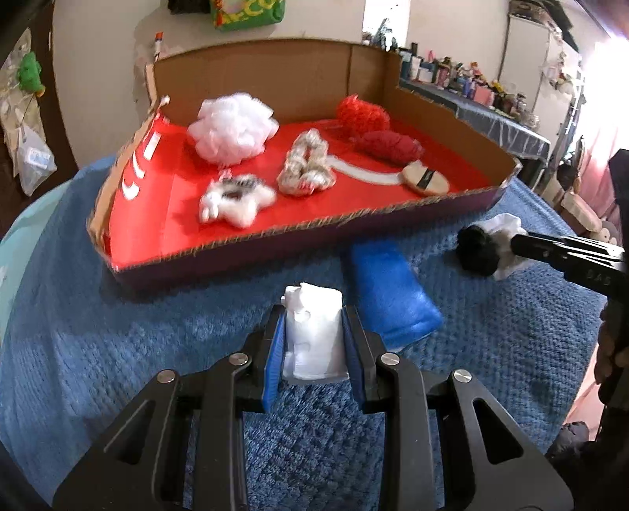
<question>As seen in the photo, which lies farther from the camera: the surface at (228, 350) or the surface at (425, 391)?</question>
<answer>surface at (228, 350)</answer>
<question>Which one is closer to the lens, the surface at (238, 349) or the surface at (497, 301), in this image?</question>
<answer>surface at (238, 349)</answer>
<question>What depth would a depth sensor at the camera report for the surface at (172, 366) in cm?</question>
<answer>10.7</answer>
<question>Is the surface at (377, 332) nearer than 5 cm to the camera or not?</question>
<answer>No.</answer>
